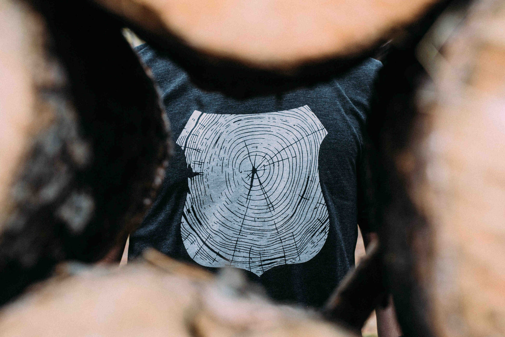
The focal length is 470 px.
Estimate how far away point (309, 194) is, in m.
0.871
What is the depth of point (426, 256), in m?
0.340
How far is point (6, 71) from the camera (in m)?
0.348
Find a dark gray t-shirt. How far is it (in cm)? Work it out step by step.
Location: (262, 180)
Edge pixels: (175, 154), (365, 212)
Size in pixels = √((365 − 175)² + (212 − 154)²) = 199 px
True size ≈ 37.0 cm
Depth = focal length × true size / size in pixels = 470 × 37.0 / 199 = 87.4 cm
